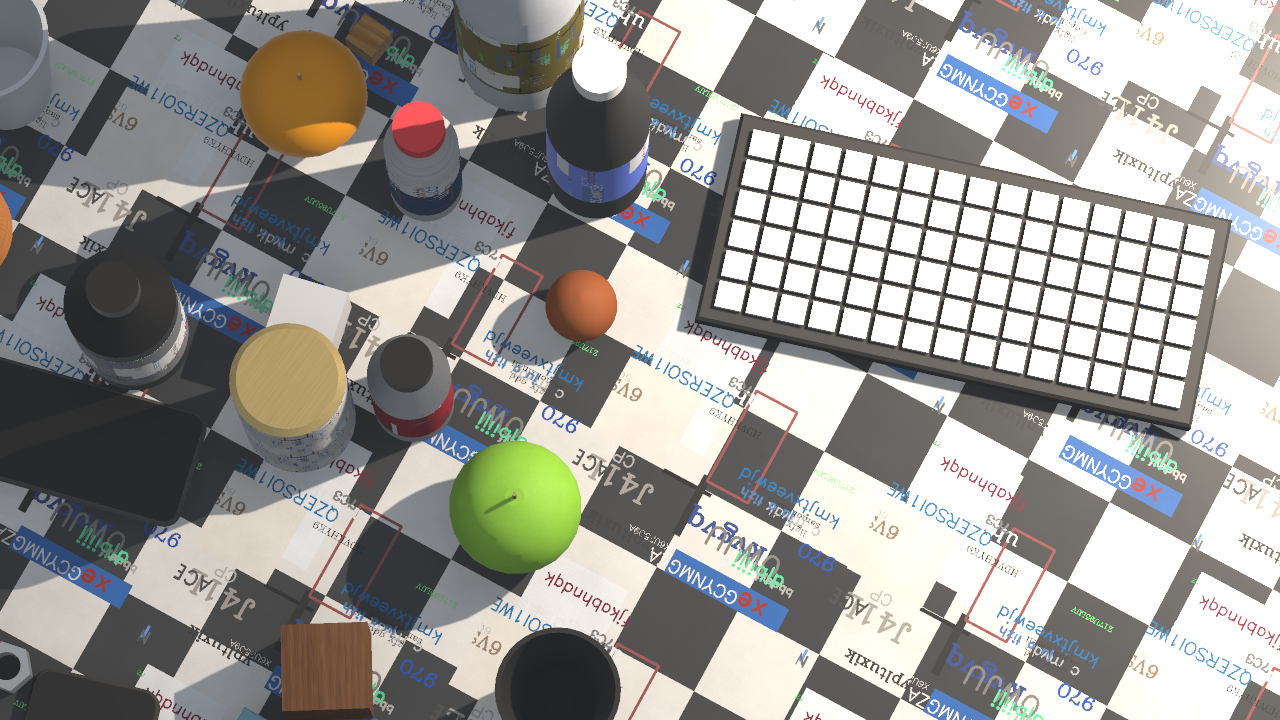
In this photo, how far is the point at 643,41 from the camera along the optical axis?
8.370ft

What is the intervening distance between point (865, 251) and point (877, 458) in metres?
0.124

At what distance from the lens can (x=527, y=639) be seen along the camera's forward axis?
2395mm

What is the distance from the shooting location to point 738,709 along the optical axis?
97.27 inches

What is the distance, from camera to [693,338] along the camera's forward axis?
99.00 inches

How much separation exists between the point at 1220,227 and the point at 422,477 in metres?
0.499

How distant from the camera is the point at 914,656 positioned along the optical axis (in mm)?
2479

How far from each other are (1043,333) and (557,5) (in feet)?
1.210

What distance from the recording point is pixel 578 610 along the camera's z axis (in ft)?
8.139

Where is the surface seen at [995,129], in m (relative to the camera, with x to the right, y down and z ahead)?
(0.215, -0.139, 2.544)

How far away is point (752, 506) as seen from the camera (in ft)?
8.185

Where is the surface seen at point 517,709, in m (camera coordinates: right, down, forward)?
(-0.071, 0.203, 2.451)

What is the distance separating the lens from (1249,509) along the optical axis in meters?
2.500

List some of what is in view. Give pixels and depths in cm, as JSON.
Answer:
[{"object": "cube", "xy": [369, 39], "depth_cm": 252.8}, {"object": "bottle", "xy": [127, 318], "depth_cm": 239.0}]

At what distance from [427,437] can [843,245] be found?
0.894 feet
